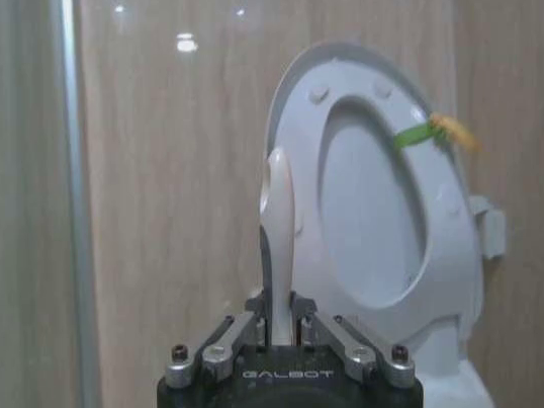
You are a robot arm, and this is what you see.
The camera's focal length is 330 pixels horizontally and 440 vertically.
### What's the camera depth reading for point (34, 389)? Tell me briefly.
69.9 centimetres from the camera.

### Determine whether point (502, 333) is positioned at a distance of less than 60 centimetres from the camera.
no

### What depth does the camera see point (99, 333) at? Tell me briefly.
Maybe 78.0 centimetres.

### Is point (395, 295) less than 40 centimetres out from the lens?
no

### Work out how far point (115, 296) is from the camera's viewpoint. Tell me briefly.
Maybe 79.6 centimetres.

